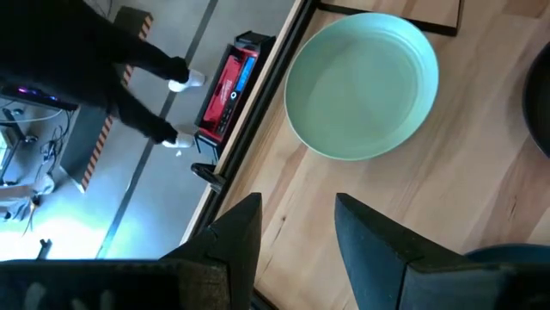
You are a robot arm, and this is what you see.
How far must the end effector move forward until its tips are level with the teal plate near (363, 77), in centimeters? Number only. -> 30.9
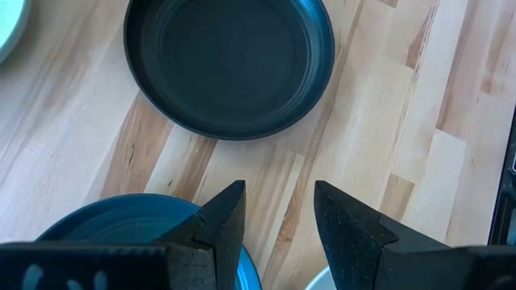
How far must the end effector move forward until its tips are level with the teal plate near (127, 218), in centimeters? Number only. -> 8.8
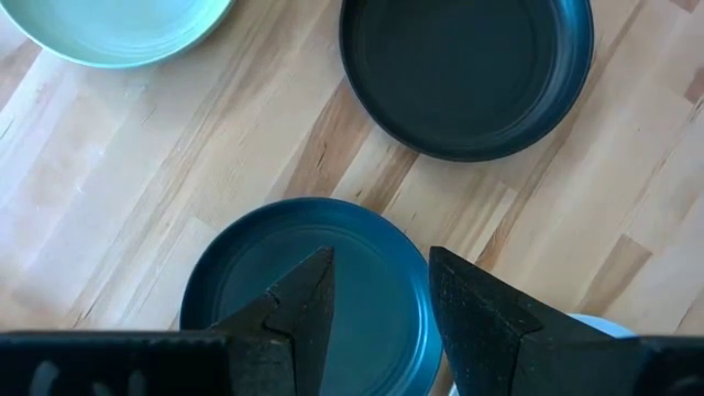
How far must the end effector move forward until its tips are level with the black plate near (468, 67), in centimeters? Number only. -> 21.8
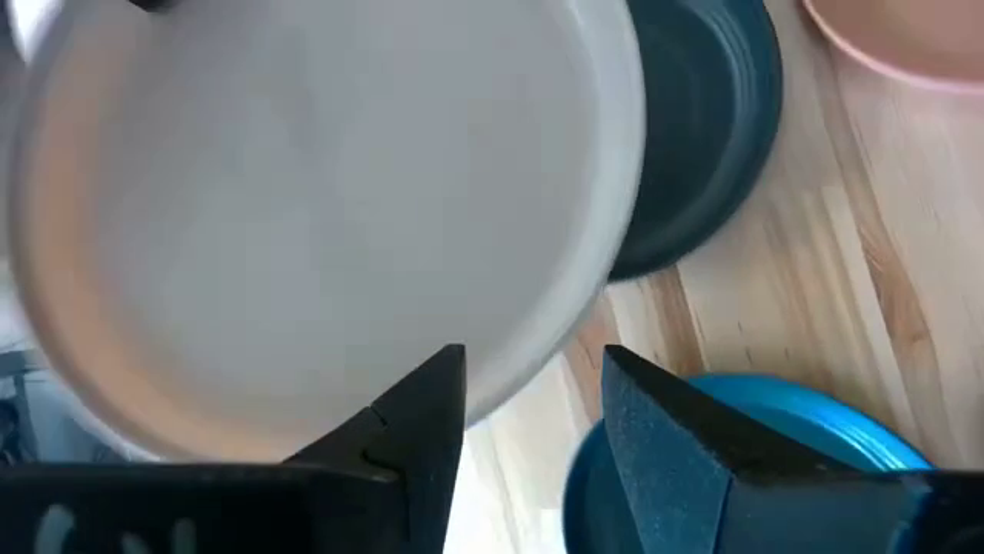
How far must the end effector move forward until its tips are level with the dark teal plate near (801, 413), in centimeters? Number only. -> 11.2
